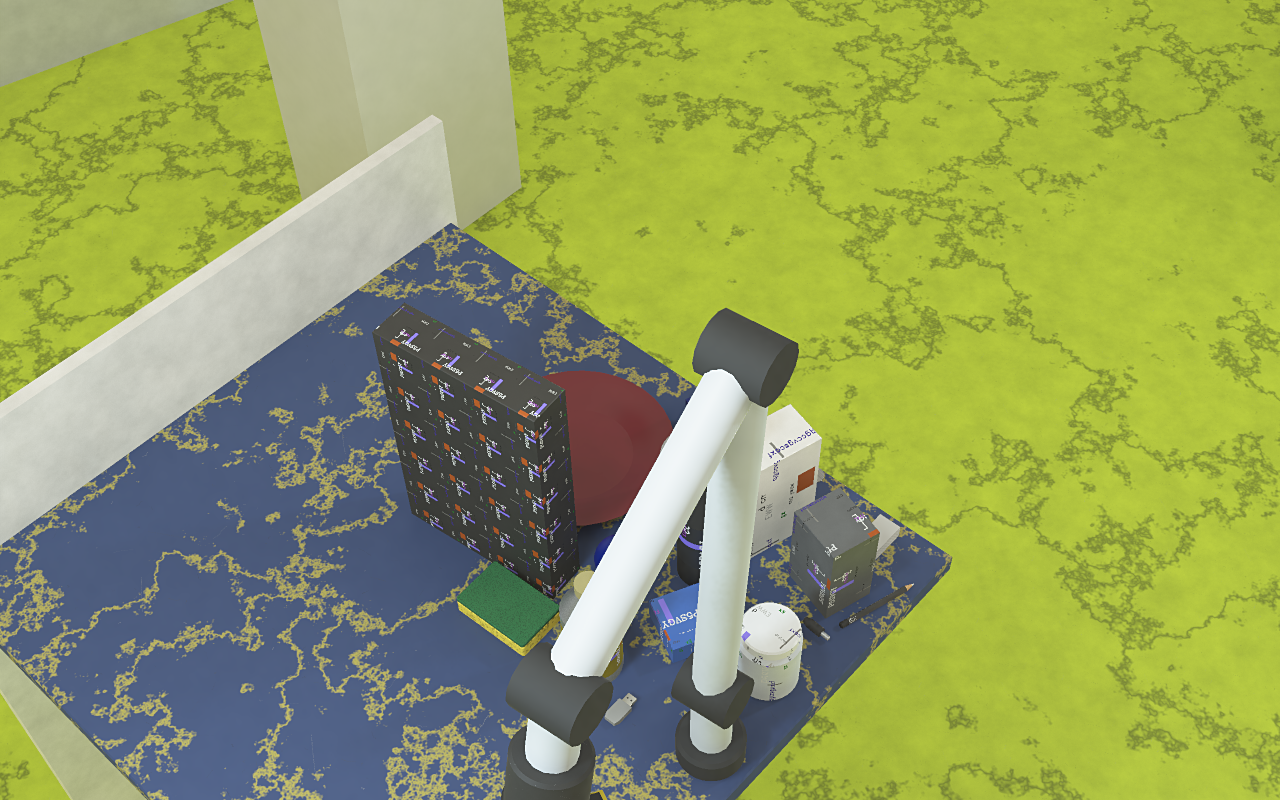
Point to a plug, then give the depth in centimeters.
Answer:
[815, 628], 175.6 centimeters

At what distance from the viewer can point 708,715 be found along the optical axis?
155.2 centimetres

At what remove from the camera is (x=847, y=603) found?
1.781m

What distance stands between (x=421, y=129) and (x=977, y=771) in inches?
53.26

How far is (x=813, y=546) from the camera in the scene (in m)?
1.717

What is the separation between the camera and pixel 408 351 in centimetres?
161.4

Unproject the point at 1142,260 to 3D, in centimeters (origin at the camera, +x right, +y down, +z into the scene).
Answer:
(104.6, -29.0, 327.3)

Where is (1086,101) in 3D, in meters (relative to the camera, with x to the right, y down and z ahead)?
(1.024, -0.684, 3.603)

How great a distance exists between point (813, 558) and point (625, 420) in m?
0.343

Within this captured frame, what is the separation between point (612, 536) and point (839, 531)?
26.3 centimetres

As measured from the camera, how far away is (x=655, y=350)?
3.135m

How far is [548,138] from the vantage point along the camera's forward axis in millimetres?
3552

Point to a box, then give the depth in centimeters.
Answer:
(481,447), 165.6 centimeters

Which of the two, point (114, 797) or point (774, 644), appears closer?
point (774, 644)

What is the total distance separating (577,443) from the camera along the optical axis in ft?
6.365

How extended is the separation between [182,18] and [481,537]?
8.239ft

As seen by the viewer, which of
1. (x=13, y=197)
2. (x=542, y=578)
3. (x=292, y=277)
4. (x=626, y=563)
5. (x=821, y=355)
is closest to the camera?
(x=626, y=563)

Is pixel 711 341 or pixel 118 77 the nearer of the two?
pixel 711 341

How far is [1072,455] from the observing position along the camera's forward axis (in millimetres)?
2947
